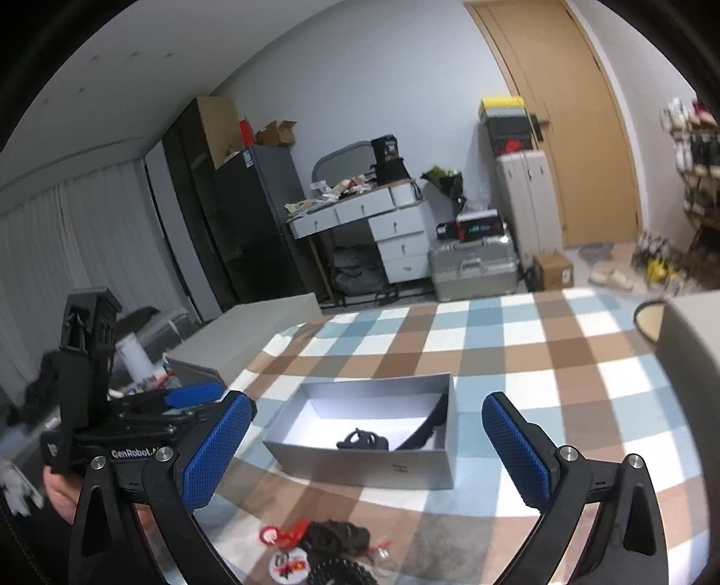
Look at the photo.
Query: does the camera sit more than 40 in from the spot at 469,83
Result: Yes
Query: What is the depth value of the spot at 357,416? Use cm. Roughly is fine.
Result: 33 cm
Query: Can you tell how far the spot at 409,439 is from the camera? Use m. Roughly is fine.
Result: 0.26 m
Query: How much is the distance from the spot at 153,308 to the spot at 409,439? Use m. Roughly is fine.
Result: 2.66 m
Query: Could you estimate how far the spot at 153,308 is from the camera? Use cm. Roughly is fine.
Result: 199 cm
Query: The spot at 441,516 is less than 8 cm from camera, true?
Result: No
